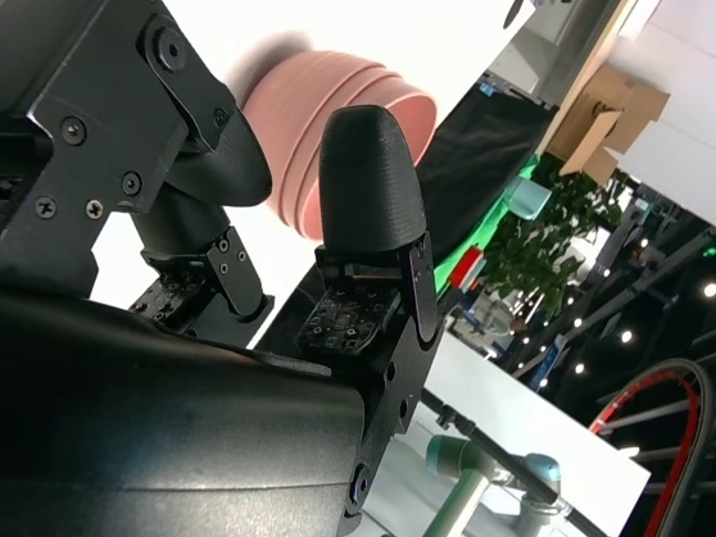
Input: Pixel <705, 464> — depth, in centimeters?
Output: 335.2 cm
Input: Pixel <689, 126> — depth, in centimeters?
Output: 213.4 cm
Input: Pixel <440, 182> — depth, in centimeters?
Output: 110.3 cm
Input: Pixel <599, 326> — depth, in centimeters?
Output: 484.8 cm
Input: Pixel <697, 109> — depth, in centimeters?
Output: 206.1 cm
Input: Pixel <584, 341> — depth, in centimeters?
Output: 489.1 cm
